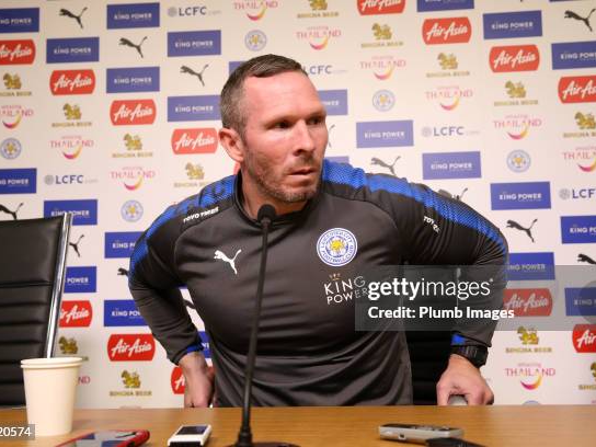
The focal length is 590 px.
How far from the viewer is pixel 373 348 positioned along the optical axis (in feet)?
4.84

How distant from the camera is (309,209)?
1.51m

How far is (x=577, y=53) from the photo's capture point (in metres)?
3.08

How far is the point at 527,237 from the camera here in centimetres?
301

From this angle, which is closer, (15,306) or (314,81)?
(15,306)

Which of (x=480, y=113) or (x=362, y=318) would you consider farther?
(x=480, y=113)

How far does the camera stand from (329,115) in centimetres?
315

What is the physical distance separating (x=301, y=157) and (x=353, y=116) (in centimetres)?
178

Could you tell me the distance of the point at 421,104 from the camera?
3119mm

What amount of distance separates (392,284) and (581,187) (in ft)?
6.30

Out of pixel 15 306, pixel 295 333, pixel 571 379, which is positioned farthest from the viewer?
pixel 571 379

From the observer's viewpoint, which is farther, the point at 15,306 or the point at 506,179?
the point at 506,179

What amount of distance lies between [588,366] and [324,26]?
2.23 metres

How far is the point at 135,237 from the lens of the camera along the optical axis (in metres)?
3.14

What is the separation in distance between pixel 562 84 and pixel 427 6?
0.82 meters

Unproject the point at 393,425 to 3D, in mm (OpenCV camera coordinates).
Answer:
(133, 281, 819)

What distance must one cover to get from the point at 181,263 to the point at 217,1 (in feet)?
6.95

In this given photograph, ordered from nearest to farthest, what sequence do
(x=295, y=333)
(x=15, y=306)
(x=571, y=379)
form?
(x=295, y=333) → (x=15, y=306) → (x=571, y=379)

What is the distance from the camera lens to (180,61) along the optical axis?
323 cm

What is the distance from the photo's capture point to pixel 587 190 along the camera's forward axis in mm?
3018

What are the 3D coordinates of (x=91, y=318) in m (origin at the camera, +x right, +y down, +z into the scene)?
(-1.10, 0.51, 3.15)

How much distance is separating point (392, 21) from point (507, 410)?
2.56 meters

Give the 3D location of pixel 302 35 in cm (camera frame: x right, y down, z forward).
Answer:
(3, -102, 319)
